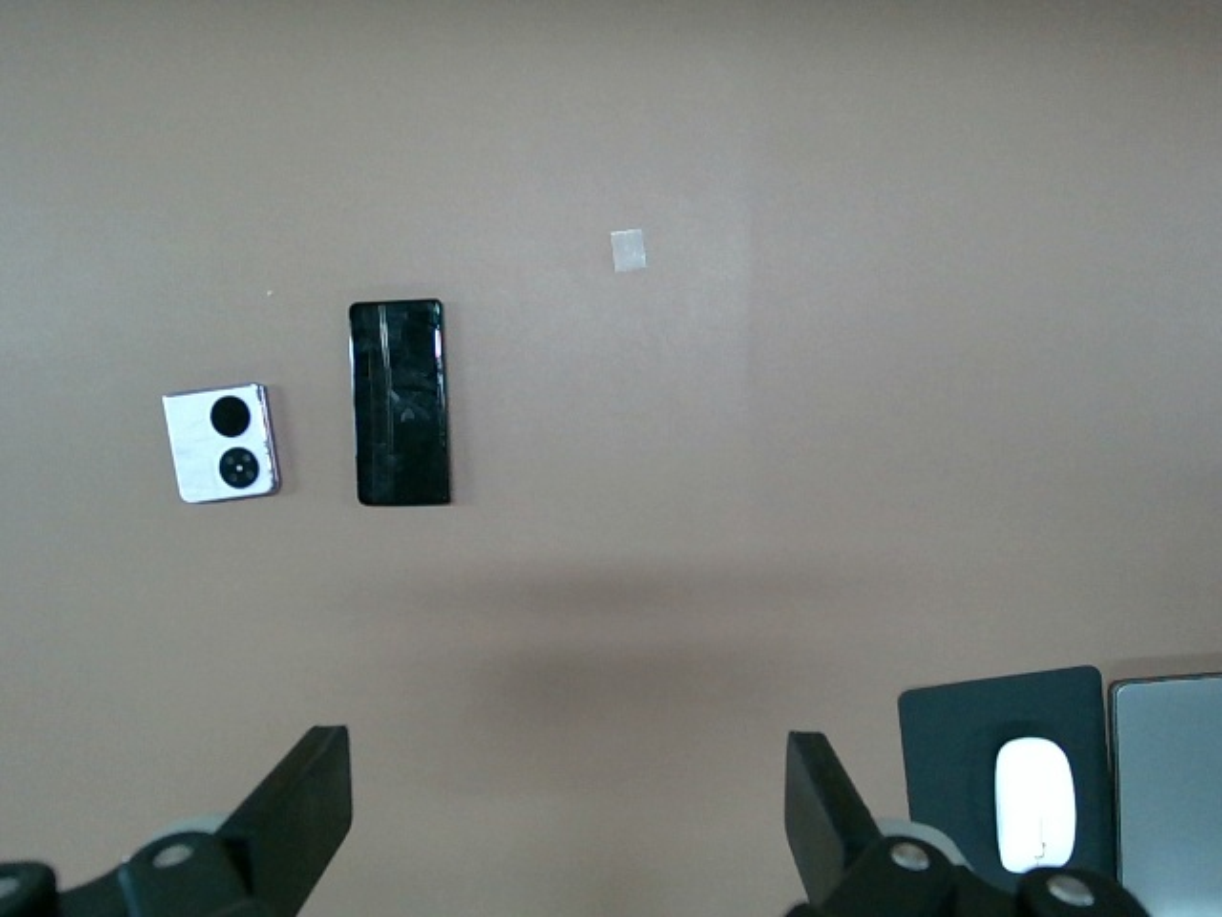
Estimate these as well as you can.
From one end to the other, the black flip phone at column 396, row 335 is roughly 15.7 cm.
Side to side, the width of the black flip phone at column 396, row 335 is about 7.2 cm.
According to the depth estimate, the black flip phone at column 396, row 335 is 56.4 cm from the camera.
